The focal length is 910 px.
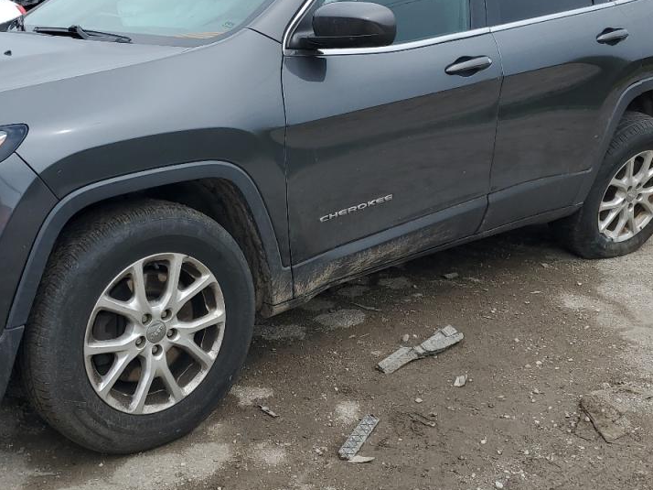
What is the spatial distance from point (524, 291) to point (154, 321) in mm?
2208

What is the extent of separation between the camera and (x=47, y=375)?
2.62 meters

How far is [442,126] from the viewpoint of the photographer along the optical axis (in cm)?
359

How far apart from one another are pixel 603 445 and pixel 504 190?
121 centimetres

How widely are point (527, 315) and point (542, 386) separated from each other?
0.66m

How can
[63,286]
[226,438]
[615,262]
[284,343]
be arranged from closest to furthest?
[63,286]
[226,438]
[284,343]
[615,262]

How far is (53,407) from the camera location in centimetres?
267

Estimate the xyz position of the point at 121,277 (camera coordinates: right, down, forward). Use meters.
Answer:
(-0.62, 0.10, 2.71)

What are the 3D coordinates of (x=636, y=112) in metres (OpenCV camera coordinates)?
(1.56, -0.68, 4.74)

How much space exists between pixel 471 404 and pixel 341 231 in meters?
0.79

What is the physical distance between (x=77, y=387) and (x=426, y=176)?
162 cm

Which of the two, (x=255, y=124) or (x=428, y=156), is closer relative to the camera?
(x=255, y=124)

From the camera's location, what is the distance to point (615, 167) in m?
4.56

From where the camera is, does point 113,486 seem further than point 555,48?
No

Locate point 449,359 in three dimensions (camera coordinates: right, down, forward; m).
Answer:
(0.49, 0.45, 3.76)

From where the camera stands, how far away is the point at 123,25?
337 cm

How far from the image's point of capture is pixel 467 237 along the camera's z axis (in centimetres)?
400

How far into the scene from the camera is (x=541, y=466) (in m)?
3.08

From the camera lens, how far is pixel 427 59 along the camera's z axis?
11.6ft

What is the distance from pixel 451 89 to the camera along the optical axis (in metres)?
3.59

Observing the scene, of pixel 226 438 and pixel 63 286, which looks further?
pixel 226 438

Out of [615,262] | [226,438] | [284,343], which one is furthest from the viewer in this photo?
[615,262]

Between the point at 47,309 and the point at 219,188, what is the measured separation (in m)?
0.73
